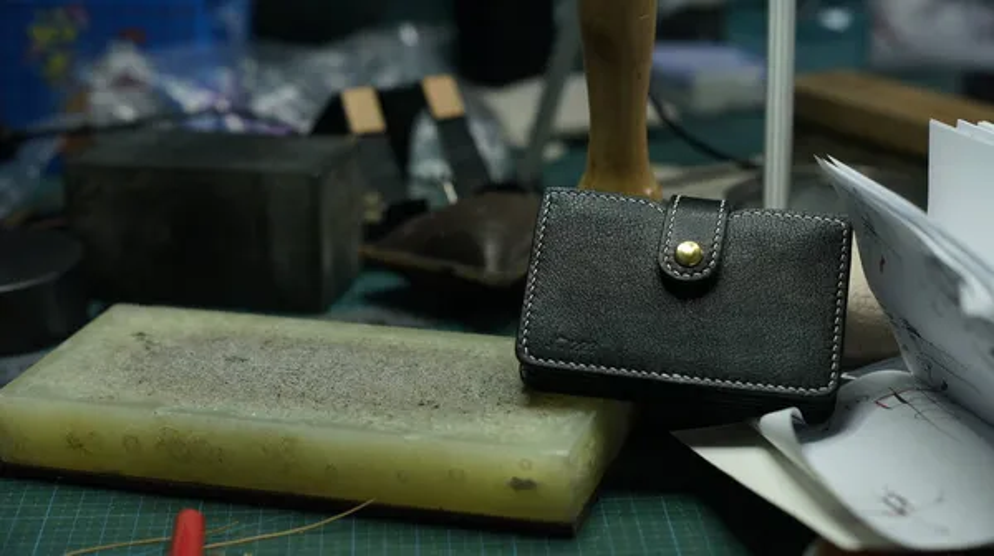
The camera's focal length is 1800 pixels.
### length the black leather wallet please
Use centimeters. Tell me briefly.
around 11.1 centimetres

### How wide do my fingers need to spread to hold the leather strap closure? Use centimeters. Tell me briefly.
Just about 2.1 centimetres.

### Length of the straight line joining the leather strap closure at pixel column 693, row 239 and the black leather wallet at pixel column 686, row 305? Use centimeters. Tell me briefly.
That's roughly 2.3 centimetres.

